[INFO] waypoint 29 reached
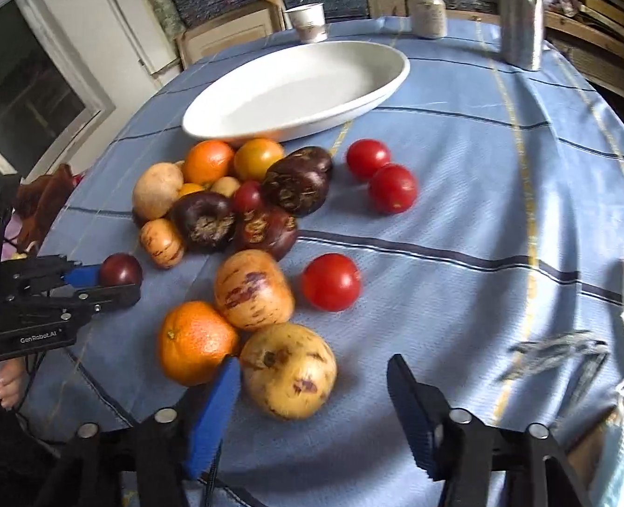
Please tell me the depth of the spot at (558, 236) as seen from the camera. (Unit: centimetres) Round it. 13cm
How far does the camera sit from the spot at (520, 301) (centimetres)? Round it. 12cm
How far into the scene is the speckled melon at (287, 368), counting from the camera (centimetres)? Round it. 11cm
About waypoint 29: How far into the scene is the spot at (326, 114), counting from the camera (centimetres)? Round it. 20cm
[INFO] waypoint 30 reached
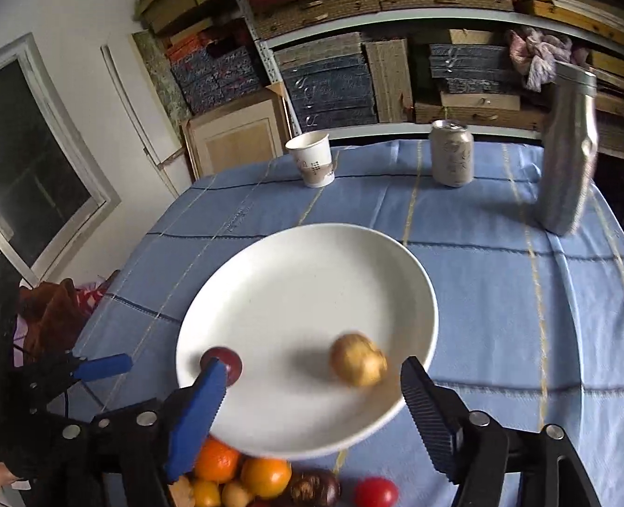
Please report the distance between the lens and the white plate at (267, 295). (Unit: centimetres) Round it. 32cm
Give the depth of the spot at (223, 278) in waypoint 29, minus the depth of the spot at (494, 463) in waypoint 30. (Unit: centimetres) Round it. 9cm
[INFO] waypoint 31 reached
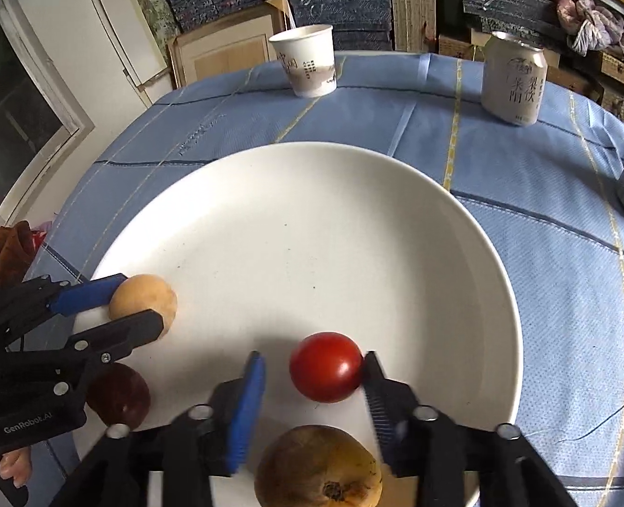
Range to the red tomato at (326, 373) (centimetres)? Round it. 10cm
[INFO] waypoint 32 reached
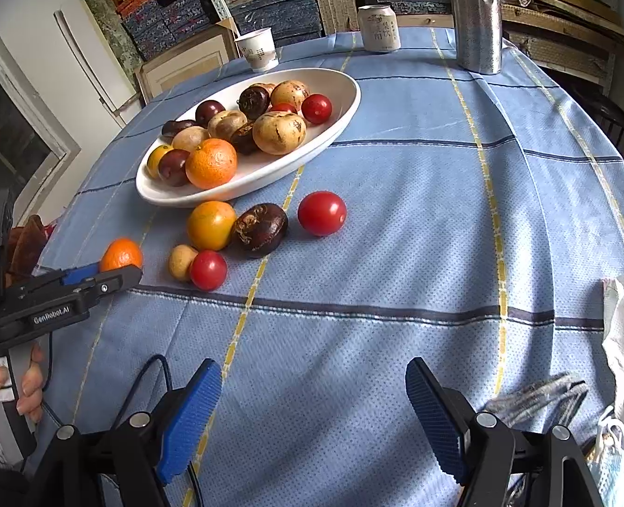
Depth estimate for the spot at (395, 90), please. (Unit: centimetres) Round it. 30cm
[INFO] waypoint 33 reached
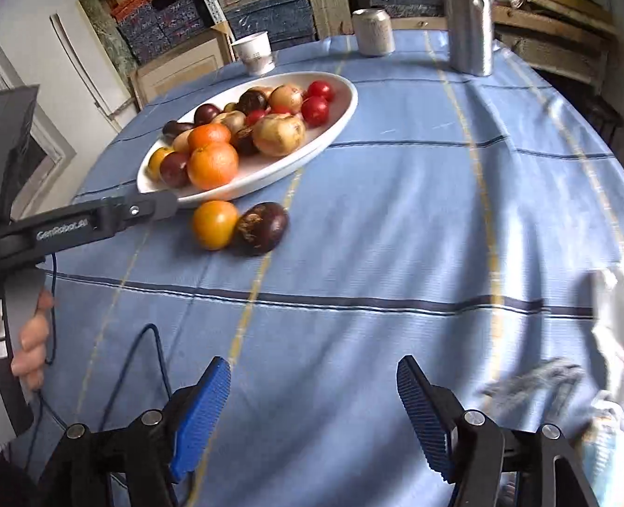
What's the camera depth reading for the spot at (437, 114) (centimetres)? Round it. 27cm
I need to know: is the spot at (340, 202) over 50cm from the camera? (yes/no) no
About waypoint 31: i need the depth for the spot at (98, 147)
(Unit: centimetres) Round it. 96cm
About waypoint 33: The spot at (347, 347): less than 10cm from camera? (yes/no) no
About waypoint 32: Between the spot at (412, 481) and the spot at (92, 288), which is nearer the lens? the spot at (412, 481)
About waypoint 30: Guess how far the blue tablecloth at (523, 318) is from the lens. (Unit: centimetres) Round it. 21cm
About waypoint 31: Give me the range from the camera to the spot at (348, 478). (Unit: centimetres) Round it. 7cm
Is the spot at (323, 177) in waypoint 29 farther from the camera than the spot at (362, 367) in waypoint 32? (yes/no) yes
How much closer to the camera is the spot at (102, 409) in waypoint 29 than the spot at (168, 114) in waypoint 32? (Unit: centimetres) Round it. 34cm
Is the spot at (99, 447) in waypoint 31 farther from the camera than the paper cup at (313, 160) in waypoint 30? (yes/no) no
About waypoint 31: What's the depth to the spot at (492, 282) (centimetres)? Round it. 11cm
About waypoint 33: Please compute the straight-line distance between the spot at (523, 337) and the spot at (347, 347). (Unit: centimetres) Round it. 10cm
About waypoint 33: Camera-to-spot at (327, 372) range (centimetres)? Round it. 15cm
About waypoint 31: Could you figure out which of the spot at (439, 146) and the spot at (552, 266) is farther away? the spot at (439, 146)
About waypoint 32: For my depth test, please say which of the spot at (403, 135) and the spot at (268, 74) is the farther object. the spot at (268, 74)
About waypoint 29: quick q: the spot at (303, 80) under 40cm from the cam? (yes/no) yes
